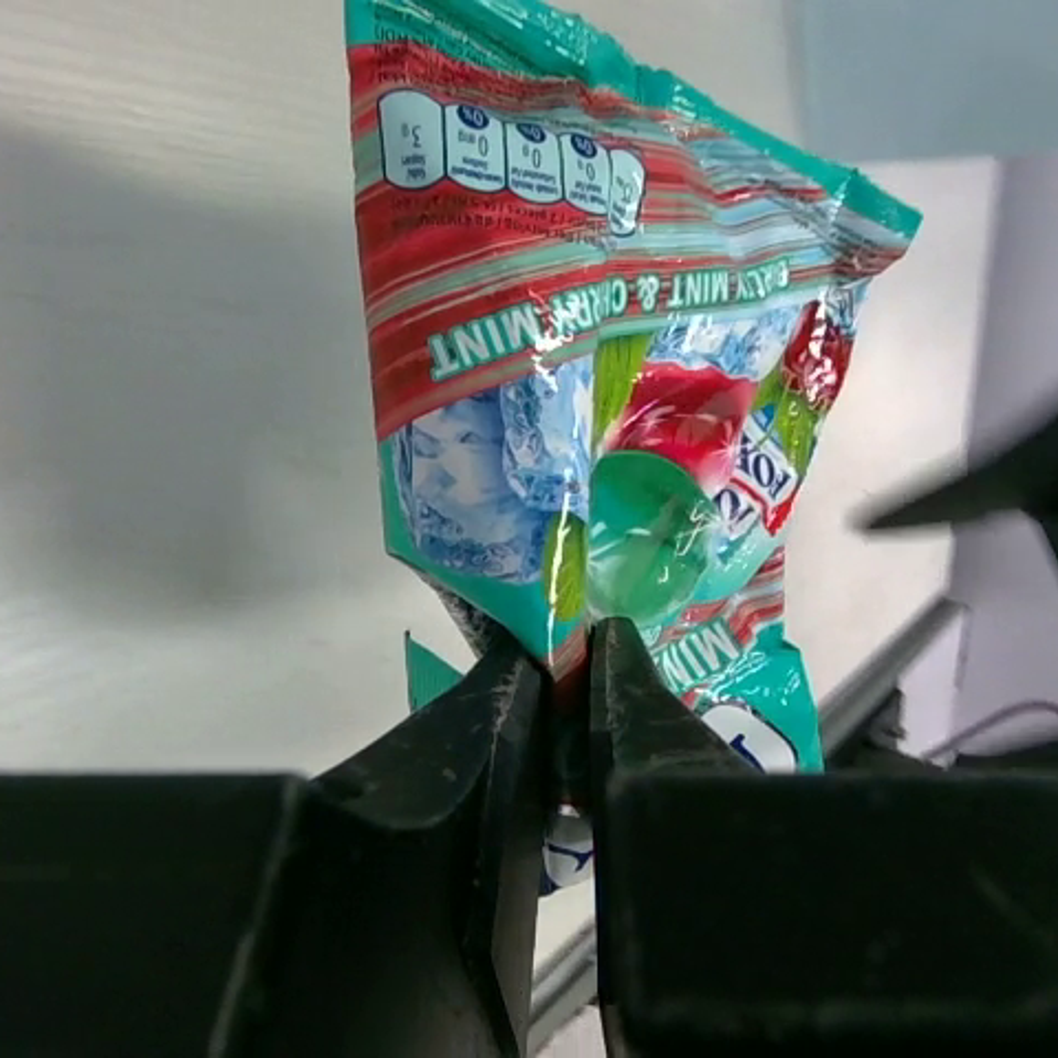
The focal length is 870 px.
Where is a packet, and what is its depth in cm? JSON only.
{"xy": [616, 281], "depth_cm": 13.0}
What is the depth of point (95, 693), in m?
0.20
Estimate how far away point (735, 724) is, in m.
0.19
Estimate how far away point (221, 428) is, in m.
0.21
